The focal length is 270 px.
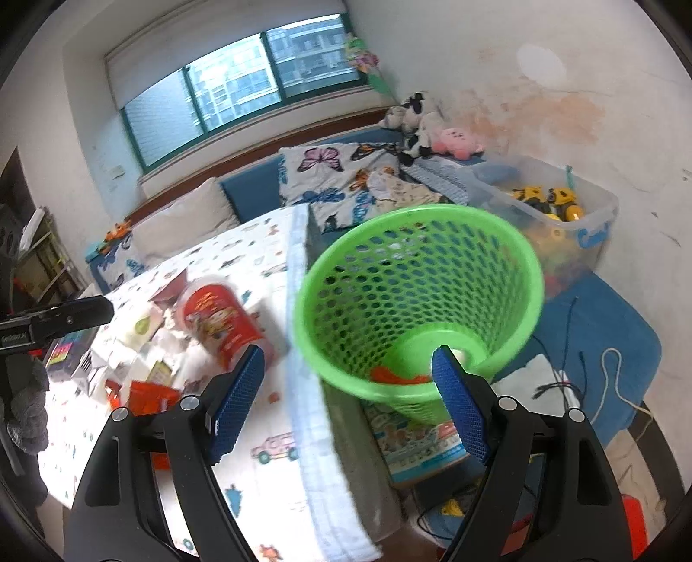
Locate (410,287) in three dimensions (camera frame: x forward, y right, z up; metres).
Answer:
(0.434, 0.103, -0.014)

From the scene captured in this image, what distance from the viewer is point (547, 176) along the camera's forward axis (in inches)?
24.92

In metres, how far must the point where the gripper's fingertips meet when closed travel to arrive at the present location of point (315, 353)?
0.119

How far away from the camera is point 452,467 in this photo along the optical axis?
0.335m

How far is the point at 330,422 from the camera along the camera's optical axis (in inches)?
7.95

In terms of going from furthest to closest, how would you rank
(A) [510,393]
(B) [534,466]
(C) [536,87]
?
(C) [536,87] > (A) [510,393] > (B) [534,466]

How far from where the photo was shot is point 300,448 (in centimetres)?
18.7

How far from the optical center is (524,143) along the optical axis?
68.9cm

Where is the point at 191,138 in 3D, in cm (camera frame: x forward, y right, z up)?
(170.5, -129.5, 116.0)

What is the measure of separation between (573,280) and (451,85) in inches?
37.78

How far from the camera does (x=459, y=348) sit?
1.434ft

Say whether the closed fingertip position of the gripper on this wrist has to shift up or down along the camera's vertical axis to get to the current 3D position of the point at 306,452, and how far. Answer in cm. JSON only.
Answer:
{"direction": "down", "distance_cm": 10.5}

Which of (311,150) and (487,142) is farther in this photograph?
(311,150)

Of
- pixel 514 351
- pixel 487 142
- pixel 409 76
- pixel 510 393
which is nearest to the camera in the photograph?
pixel 514 351

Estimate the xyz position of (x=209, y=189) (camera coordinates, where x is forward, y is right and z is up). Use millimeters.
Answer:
(1153, -694, 450)

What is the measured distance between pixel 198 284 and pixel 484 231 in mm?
355

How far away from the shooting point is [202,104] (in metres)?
1.573

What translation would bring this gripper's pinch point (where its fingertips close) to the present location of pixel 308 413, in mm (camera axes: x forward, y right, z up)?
(83, -36, -82)

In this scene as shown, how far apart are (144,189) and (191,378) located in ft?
7.314

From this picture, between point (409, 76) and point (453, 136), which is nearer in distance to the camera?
point (453, 136)

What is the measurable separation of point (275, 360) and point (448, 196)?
3.015 ft

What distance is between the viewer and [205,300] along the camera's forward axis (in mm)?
265

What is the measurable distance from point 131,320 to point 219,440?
16.31 inches

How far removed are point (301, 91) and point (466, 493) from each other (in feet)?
7.787

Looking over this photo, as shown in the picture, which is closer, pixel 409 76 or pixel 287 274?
pixel 287 274

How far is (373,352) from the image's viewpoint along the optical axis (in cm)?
43.6

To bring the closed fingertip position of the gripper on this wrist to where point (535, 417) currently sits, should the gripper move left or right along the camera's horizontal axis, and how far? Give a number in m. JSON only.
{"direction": "right", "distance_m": 0.061}
